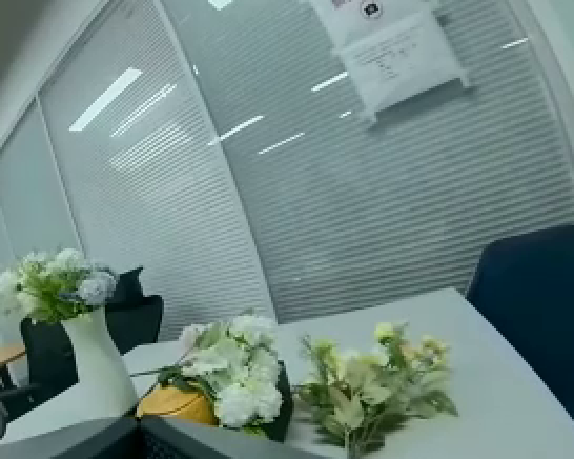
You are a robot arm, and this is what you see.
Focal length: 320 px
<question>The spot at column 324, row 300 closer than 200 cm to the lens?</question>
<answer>yes</answer>
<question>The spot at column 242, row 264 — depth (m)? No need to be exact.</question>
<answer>Depth: 1.27 m.</answer>
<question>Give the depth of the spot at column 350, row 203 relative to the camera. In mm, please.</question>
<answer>Roughly 1119 mm.</answer>
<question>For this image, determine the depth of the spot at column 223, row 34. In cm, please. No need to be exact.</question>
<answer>The spot at column 223, row 34 sits about 117 cm away.</answer>
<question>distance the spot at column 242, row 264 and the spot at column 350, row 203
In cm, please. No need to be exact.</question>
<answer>46 cm or so.</answer>
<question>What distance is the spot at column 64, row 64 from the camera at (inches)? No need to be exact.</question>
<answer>Estimated at 59 in.</answer>
